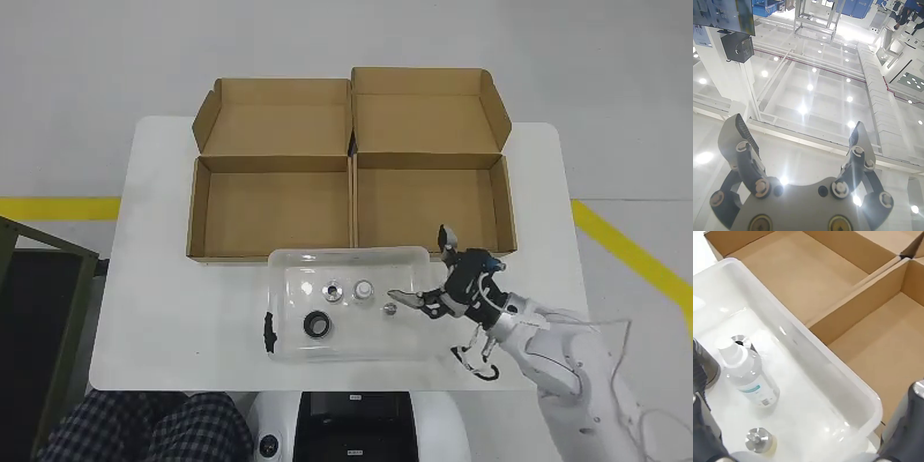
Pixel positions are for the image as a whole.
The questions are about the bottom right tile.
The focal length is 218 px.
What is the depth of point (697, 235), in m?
0.55
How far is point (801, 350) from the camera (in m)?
0.28
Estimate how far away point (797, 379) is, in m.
0.31
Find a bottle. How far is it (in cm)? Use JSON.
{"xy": [749, 371], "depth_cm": 21.3}
